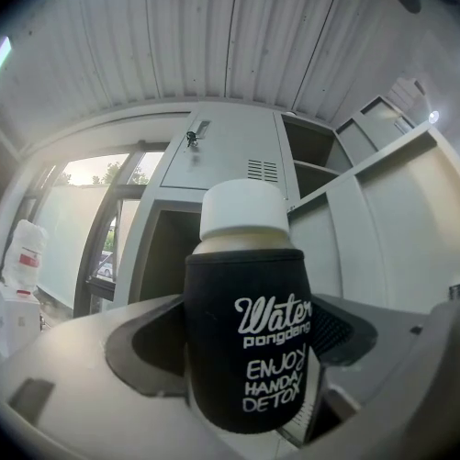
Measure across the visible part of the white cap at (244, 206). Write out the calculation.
True size ≈ 6.8 cm
Edge pixels: (202, 210), (285, 204)
Size in pixels = √((285 - 202)² + (210 - 204)²) = 83 px
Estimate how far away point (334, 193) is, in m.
0.16
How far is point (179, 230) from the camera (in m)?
0.32
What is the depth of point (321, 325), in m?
0.08
